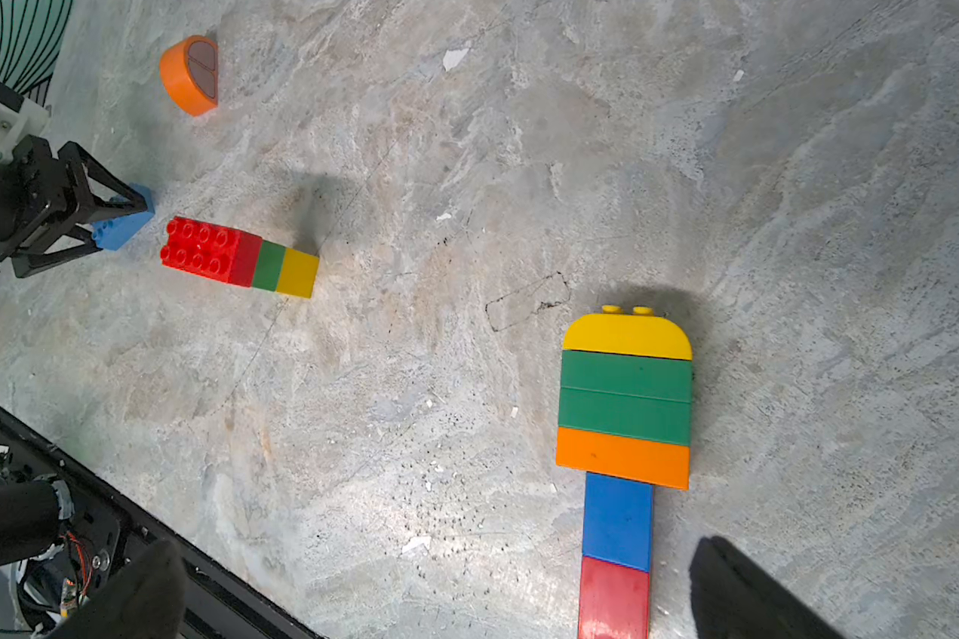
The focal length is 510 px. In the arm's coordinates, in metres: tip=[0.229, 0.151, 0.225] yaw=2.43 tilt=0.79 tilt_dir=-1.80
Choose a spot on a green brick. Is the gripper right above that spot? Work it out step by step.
Green brick: at (658, 378)
Going straight down, the gripper lands at: (585, 464)
Gap right in the picture ≈ 0.037 m
Gap up in the picture ≈ 0.041 m
Picture right, in the arm's axes = (cos(yaw), sin(yaw)) = (cos(2.43), sin(2.43)) = (-0.757, 0.653)
Picture up, in the arm's axes = (-sin(yaw), cos(yaw)) = (-0.653, -0.757)
Move = gap right × picture right + gap up × picture up = 0.037 × (-0.757, 0.653) + 0.041 × (-0.653, -0.757) = (-0.055, -0.007) m
Goal = tip + move = (0.229, 0.151) + (-0.055, -0.007) = (0.174, 0.144) m
Length of the move = √((-0.055)² + (-0.007)²) = 0.055 m
Lined up (within 0.02 m)? 0.055 ≥ 0.02, so no
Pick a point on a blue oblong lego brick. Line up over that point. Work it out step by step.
Blue oblong lego brick: at (618, 501)
Going straight down, the gripper lands at: (585, 464)
Gap right in the picture ≈ 0.014 m
Gap up in the picture ≈ -0.015 m
Picture right, in the arm's axes = (cos(yaw), sin(yaw)) = (cos(2.43), sin(2.43)) = (-0.757, 0.653)
Picture up, in the arm's axes = (-sin(yaw), cos(yaw)) = (-0.653, -0.757)
Move = gap right × picture right + gap up × picture up = 0.014 × (-0.757, 0.653) + (-0.015) × (-0.653, -0.757) = (-0.001, 0.020) m
Goal = tip + move = (0.229, 0.151) + (-0.001, 0.020) = (0.228, 0.171) m
Length of the move = √((-0.001)² + 0.020²) = 0.02002 m
Lined up before moving (within 0.02 m)? 0.02002 ≥ 0.02, so no
